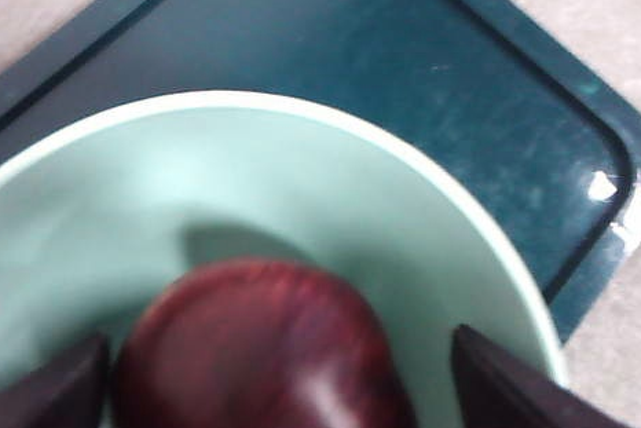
I need to line up with the tray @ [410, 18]. How far sideways?
right 4 centimetres
Before grasping the bowl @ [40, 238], should you move the gripper right?
no
From the fingertips, how far forward (along the gripper axis) is the tray?
10 centimetres
Is the plum positioned less than 1 centimetre from the arm's fingertips?
no
What depth would a depth sensor at the camera report for the bowl?
13 centimetres
Point the gripper at the bowl: going by the camera picture, up or down?
up
